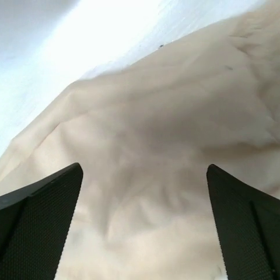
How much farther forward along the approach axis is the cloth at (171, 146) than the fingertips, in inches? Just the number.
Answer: 1.7
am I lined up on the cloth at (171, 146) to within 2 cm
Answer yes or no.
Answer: no
